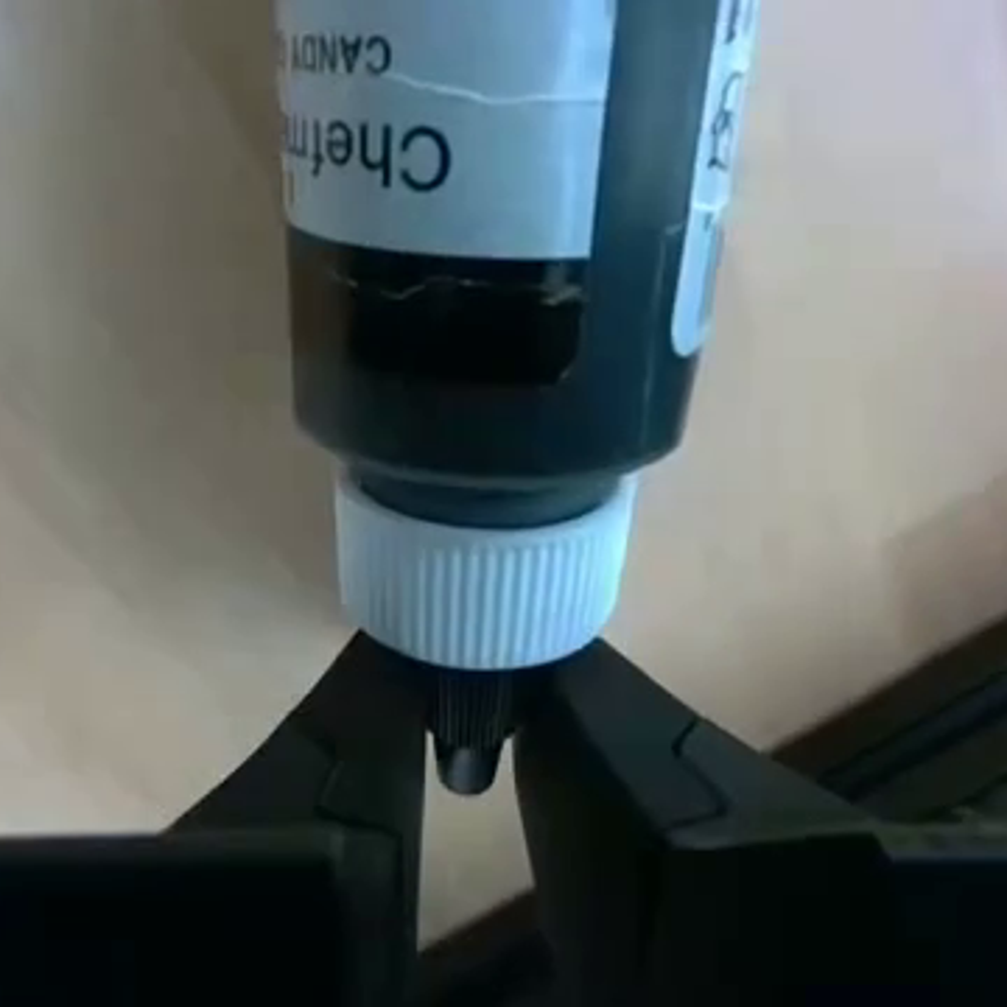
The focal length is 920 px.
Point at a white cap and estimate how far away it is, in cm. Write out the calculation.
Position in the image: (482, 583)
Edges: (340, 576), (619, 571)
Size in pixels = √((619 − 340)² + (576 − 571)²) = 279 px
Physical size ≈ 2.6 cm
Depth = focal length × physical size / size in pixels = 920 × 2.6 / 279 = 8.6 cm
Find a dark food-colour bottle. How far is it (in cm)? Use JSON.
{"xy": [504, 194], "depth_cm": 6.2}
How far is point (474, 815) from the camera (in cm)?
12.7
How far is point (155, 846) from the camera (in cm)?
3.5
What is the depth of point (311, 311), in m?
0.07
